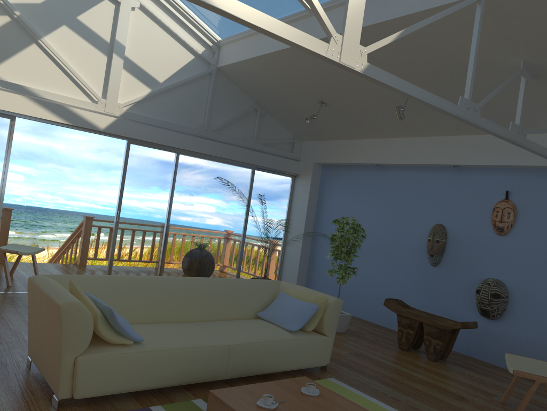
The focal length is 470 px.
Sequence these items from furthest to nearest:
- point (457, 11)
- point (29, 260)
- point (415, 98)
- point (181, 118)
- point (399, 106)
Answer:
point (29, 260) > point (181, 118) > point (399, 106) > point (457, 11) > point (415, 98)

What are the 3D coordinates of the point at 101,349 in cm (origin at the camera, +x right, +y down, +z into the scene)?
(-107, 89, 293)

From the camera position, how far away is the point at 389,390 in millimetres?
3946

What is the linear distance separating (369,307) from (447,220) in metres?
1.67

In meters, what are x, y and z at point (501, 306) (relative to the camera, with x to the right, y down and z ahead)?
(2.50, 1.11, 5.19)

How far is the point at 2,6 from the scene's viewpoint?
5.12 meters

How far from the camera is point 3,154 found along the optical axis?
525cm

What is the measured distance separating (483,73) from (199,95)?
3748mm

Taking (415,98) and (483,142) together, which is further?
(483,142)

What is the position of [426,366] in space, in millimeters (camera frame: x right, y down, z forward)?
(1555, 1631, 4814)

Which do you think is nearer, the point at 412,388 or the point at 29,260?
the point at 412,388

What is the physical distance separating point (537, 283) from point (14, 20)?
6317mm

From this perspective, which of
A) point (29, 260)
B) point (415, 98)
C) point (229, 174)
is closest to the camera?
point (415, 98)

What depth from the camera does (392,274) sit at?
6433mm

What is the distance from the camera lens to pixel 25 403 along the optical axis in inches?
111

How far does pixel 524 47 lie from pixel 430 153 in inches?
81.6

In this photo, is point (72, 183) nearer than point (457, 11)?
No

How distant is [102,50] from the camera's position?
581 cm

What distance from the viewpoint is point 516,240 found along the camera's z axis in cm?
523

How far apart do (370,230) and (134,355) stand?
14.7 ft

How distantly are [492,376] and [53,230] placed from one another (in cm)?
1039

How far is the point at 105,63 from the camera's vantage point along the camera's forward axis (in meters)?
5.84

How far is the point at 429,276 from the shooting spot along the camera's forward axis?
6.00m
